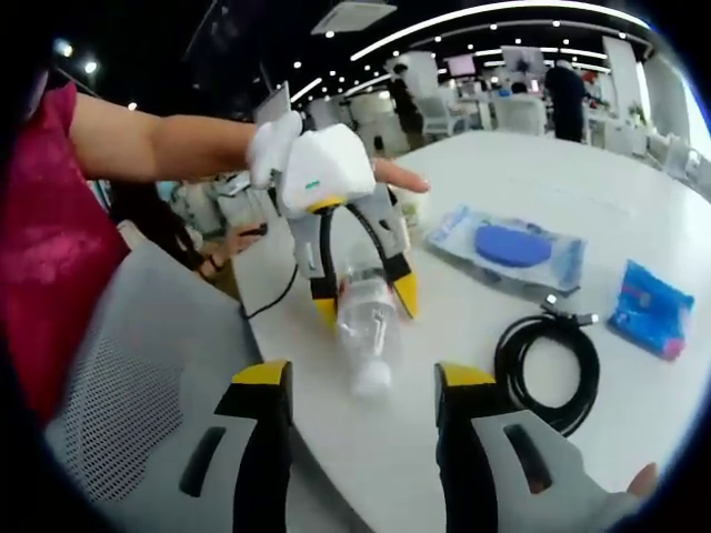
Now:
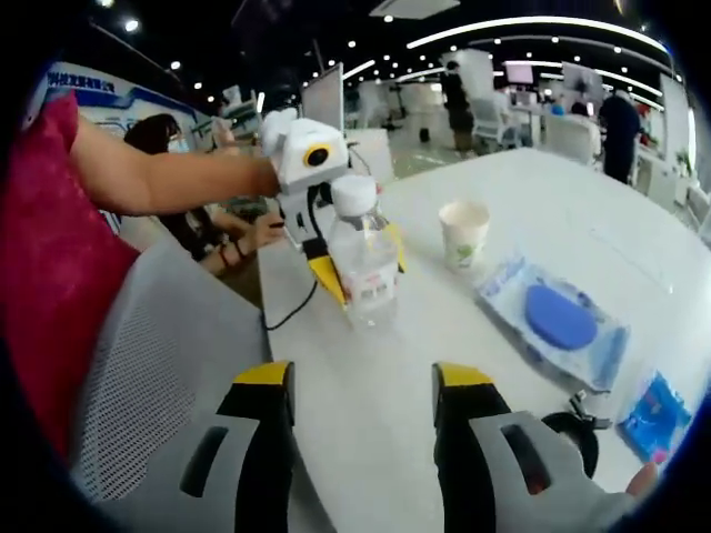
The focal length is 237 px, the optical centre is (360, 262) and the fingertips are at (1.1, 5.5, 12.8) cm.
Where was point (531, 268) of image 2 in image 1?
[476, 214]
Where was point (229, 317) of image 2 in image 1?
[212, 308]
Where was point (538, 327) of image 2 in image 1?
[490, 255]
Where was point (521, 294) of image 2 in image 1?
[470, 235]
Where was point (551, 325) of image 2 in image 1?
[504, 252]
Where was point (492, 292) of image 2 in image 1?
[441, 238]
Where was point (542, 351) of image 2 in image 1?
[498, 270]
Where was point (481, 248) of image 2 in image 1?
[424, 207]
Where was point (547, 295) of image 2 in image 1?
[495, 231]
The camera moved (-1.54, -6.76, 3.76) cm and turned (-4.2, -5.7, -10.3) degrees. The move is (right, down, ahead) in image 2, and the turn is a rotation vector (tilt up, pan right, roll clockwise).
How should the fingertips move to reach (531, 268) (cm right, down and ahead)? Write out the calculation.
Match in image 1: (476, 214)
Lens distortion: too large to triangulate
Depth by eye ~ 26.6 cm
Right of the camera ~ 23.7 cm
Down from the camera ~ 0.8 cm
From the fingertips = (right, down, depth) - fingertips = (23.7, 0.8, 26.6) - (1.1, 5.5, 12.8) = (22.6, -4.7, 13.8) cm
Is that point where the fingertips would close? no
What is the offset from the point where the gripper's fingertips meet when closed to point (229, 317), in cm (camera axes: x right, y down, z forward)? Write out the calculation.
Match in image 1: (212, 308)
Lens distortion: too large to triangulate
Depth by eye ~ 26.8 cm
Right of the camera ~ -17.1 cm
Down from the camera ~ 7.2 cm
From the fingertips = (right, down, depth) - fingertips = (-17.1, 7.2, 26.8) - (1.1, 5.5, 12.8) = (-18.2, 1.7, 14.0) cm
Is that point where the fingertips would close? no
